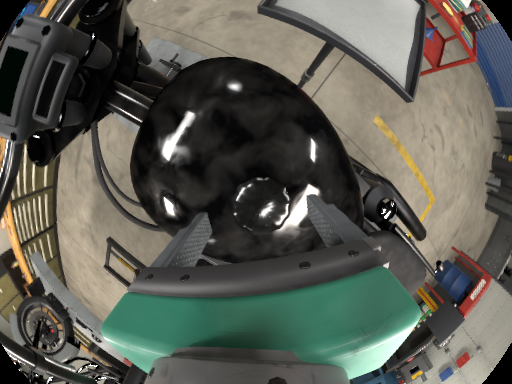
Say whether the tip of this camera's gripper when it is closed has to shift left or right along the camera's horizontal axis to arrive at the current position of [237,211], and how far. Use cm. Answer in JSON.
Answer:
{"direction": "left", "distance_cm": 2.3}

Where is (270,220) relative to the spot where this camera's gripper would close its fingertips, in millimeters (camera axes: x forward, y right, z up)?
(21, 16, -10)

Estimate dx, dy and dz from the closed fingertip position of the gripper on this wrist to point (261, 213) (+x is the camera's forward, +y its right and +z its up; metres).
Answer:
(0.019, 0.005, -0.001)

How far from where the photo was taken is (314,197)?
0.163 meters

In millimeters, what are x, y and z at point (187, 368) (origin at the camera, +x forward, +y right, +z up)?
(22, -14, -37)

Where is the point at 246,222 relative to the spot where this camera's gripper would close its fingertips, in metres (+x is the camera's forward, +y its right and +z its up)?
(0.023, -0.012, -0.012)

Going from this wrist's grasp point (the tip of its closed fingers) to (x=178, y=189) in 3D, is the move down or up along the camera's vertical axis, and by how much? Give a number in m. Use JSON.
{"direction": "up", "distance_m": 0.027}

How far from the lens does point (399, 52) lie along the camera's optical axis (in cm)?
13.1

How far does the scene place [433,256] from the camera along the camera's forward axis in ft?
4.951

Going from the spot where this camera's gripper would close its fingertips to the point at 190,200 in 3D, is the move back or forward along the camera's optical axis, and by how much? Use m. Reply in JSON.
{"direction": "forward", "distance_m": 0.045}

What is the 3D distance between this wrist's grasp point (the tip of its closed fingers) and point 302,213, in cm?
9.1

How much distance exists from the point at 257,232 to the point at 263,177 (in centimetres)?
6.7

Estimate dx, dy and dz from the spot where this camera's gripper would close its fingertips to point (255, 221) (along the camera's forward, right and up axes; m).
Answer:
(0.022, -0.002, -0.011)

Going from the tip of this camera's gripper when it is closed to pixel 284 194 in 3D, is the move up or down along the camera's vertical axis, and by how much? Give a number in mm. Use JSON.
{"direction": "up", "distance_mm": 21}

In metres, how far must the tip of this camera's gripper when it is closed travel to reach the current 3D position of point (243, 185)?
0.037

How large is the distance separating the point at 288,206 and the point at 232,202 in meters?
0.065

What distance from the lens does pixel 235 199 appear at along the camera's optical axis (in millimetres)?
202

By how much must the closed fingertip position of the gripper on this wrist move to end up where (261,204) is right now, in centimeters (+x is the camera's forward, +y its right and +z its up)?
(1.6, 0.5, 0.9)

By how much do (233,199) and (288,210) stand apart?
2.56 inches

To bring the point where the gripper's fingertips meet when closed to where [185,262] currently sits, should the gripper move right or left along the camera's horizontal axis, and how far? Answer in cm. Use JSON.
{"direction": "left", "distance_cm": 5.3}
